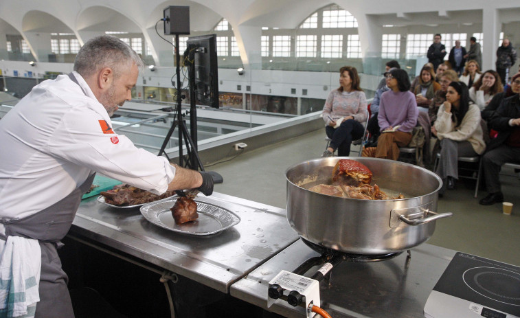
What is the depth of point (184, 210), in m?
1.88
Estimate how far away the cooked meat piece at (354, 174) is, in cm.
169.9
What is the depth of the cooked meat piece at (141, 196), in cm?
209.4
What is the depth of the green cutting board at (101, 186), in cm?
234.0
